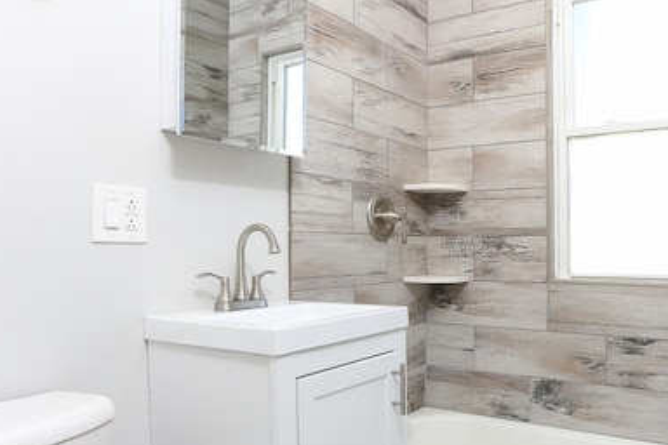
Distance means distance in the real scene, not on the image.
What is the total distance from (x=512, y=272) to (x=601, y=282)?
359 millimetres

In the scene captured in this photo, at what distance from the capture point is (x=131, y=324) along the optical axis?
4.57ft

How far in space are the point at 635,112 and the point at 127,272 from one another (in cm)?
184

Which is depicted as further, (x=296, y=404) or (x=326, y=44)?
(x=326, y=44)

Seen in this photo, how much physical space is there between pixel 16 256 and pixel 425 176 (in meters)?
1.70

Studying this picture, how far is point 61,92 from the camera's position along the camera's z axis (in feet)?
4.24

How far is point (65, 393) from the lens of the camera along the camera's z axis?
3.91 ft

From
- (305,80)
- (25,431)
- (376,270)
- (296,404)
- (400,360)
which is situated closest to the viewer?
(25,431)

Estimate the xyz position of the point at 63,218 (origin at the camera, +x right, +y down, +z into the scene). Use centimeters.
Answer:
(-56, -1, 128)

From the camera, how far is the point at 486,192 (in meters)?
2.35

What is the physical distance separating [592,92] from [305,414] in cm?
173

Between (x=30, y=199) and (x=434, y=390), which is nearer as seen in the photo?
(x=30, y=199)

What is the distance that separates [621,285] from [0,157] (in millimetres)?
1924

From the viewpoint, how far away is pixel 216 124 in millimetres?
1539

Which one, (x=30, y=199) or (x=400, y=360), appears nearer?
(x=30, y=199)

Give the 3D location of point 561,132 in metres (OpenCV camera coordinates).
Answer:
(0.92, -0.36, 2.19)

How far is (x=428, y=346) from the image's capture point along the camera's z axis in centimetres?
248

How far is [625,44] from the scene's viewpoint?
6.84 ft

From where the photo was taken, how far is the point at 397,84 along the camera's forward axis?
2.36m

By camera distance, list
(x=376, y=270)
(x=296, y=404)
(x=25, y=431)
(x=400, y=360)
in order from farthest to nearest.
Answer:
(x=376, y=270) > (x=400, y=360) > (x=296, y=404) > (x=25, y=431)

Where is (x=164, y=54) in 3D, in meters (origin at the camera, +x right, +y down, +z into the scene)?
(-0.41, -0.41, 1.48)

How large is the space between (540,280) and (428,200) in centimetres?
61

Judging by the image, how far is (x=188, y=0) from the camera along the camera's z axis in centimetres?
149
